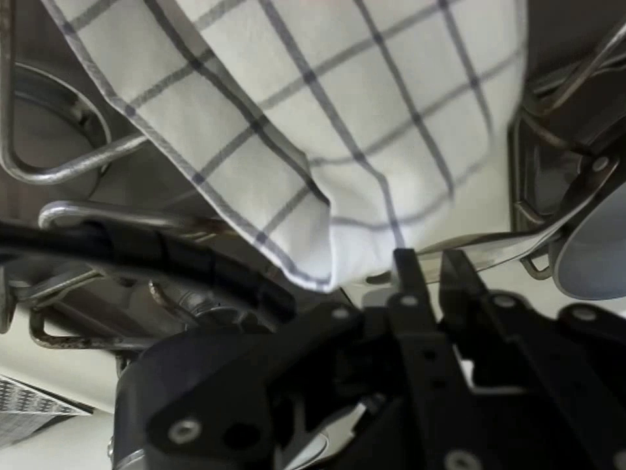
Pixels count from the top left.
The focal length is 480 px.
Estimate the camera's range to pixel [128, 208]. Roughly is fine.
Roughly 11 in

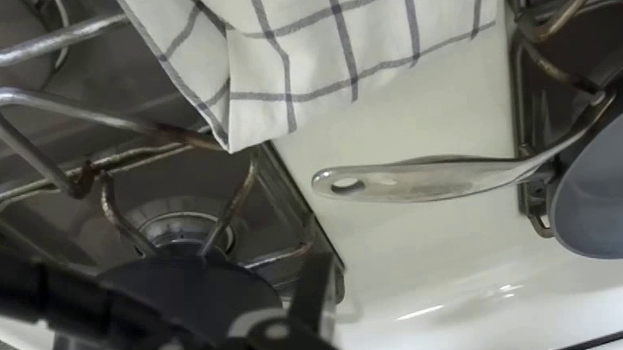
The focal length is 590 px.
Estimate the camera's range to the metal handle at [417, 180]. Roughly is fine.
Roughly 11 in

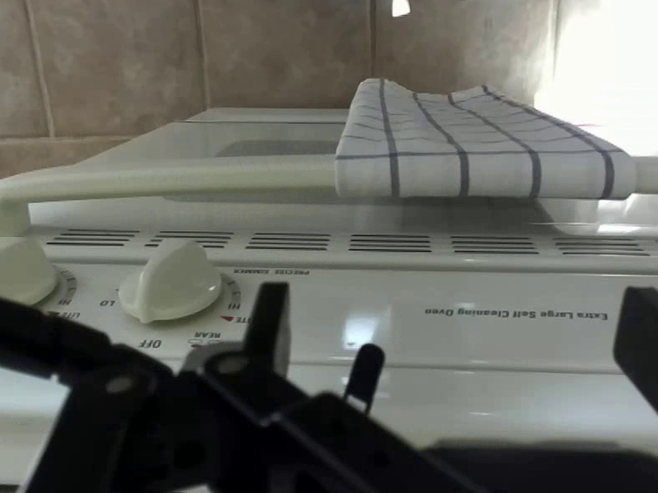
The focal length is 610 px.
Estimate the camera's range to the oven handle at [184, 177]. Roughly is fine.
Roughly 14 in

